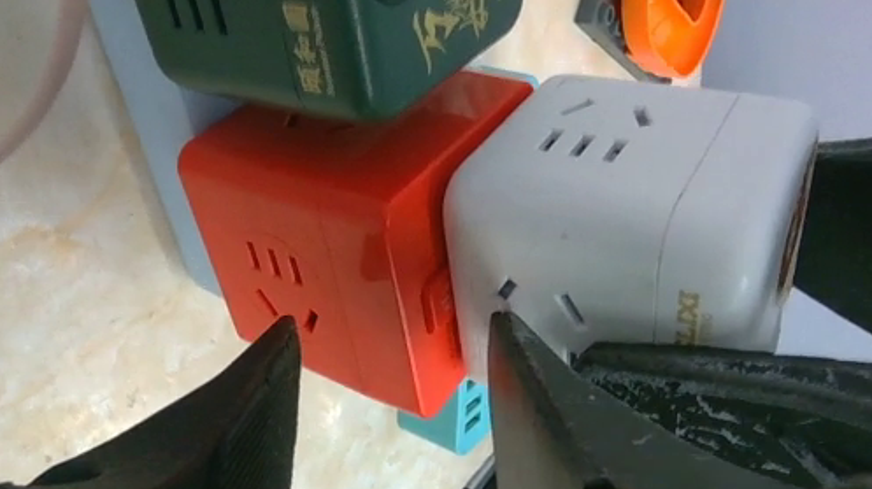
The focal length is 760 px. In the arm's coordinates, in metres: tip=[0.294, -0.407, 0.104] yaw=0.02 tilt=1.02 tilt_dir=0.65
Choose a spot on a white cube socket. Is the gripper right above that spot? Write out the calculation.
White cube socket: pixel (625, 204)
Spot straight below the gripper: (376, 322)
Offset right in the image ≈ 0.013 m
Offset up in the image ≈ 0.030 m
Image right, in the arm's axes = (cos(yaw), sin(yaw)) = (cos(0.02), sin(0.02)) = (1.000, 0.020)
Image up, in the arm's axes = (-sin(yaw), cos(yaw)) = (-0.020, 1.000)
Move = offset right · image right + offset up · image up = 0.013 · (1.000, 0.020) + 0.030 · (-0.020, 1.000) = (0.012, 0.030) m
Target = tip + move = (0.294, -0.407) + (0.012, 0.030) = (0.306, -0.377) m
Length of the move = √(0.012² + 0.030²) = 0.032 m
Lined up (within 0.02 m)? 0.032 ≥ 0.02, so no
